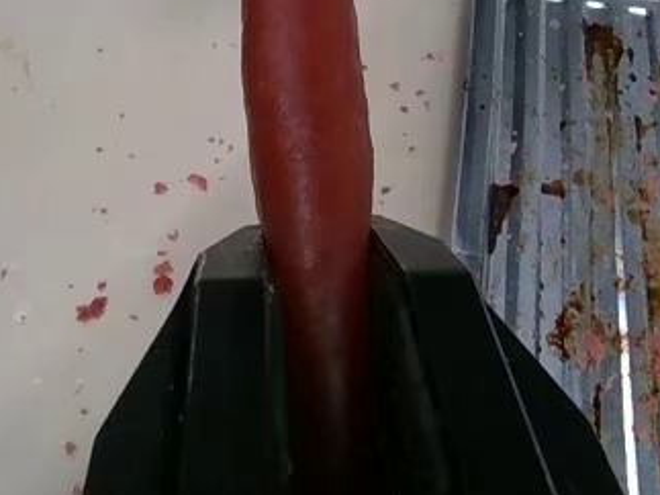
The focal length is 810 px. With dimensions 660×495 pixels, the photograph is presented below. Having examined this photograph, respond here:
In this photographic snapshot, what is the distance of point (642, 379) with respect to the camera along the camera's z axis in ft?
0.593

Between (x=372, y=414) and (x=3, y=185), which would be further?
(x=3, y=185)

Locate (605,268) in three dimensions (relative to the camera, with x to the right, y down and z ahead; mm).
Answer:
(65, 5, 195)

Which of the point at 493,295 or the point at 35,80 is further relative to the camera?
the point at 35,80

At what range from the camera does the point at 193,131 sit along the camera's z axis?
0.213 metres

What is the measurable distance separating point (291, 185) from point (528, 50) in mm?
163

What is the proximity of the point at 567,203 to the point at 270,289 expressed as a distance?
14.2cm

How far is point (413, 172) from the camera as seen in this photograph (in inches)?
8.19

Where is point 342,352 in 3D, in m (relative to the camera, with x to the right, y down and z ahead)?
(0.001, 0.010, 0.081)

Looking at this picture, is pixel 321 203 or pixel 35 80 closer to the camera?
pixel 321 203

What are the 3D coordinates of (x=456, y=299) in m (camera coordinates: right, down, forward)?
(0.012, 0.005, 0.076)

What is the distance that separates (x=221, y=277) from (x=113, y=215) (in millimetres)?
126

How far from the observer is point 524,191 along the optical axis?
0.204 meters

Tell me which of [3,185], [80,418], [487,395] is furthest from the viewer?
[3,185]

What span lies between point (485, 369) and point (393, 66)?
0.171m

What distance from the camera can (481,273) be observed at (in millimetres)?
187

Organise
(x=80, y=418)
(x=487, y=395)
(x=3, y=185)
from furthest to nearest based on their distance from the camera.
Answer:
(x=3, y=185) → (x=80, y=418) → (x=487, y=395)

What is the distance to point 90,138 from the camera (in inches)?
8.29

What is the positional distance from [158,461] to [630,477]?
0.132 m

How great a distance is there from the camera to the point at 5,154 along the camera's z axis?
8.12 inches

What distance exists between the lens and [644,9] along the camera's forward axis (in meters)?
0.242

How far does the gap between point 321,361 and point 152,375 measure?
17 millimetres

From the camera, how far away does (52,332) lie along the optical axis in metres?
0.180
